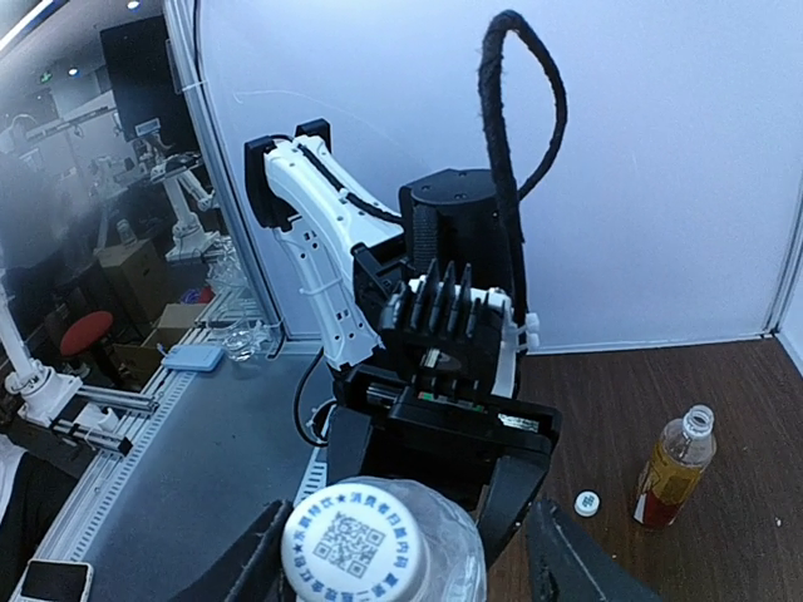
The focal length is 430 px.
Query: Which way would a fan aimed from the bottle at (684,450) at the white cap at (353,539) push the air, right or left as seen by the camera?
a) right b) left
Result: b) left
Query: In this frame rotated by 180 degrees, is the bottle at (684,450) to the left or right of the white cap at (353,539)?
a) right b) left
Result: b) left
